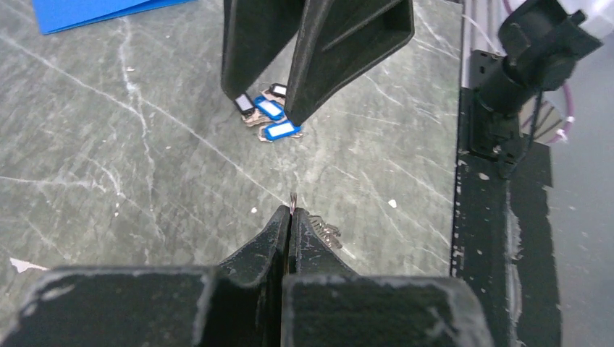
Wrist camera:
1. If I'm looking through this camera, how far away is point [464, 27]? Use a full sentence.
From the viewpoint of this photo, point [464, 27] is 52.8 centimetres away.
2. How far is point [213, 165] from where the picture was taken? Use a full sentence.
Point [213, 165] is at a depth of 36.6 centimetres.
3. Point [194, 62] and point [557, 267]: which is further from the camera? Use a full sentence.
Between point [194, 62] and point [557, 267], the object deeper in the scene is point [194, 62].
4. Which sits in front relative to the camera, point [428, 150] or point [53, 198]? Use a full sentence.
Depth-wise, of point [428, 150] and point [53, 198], the nearer is point [53, 198].
